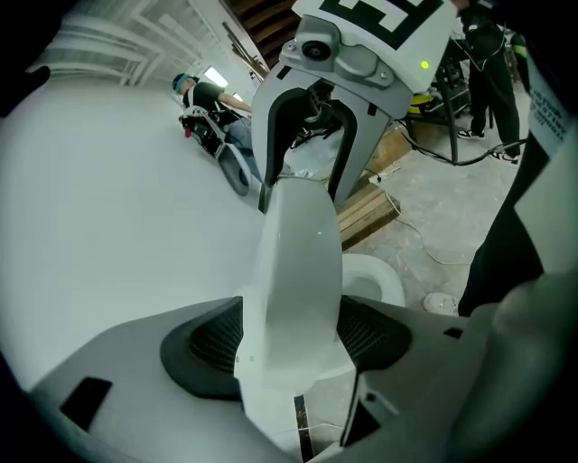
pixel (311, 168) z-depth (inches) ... 58.5
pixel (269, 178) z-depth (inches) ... 4.9
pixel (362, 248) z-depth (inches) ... 34.0
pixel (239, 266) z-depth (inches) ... 31.2
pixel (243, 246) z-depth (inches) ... 36.6
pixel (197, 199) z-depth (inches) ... 31.2
